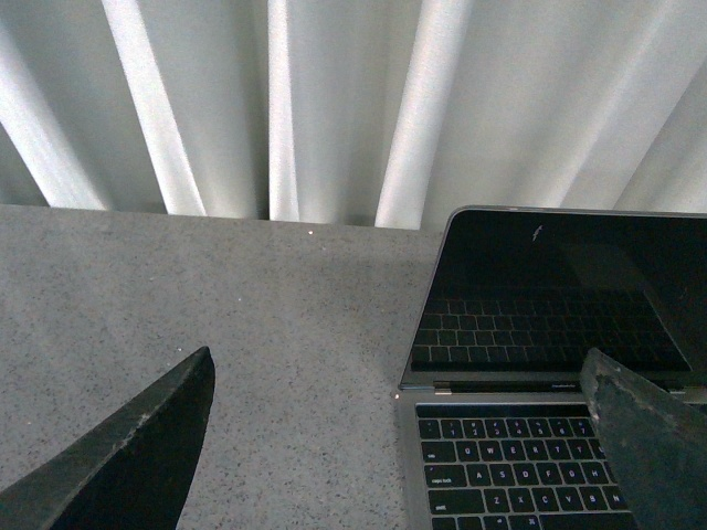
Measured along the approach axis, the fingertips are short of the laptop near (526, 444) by 6.2 inches.
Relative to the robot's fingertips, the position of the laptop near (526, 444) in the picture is lower.
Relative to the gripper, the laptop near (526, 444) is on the right.
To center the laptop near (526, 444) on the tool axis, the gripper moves 5.2 inches right and 9.0 inches down.
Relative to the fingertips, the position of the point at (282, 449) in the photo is lower.
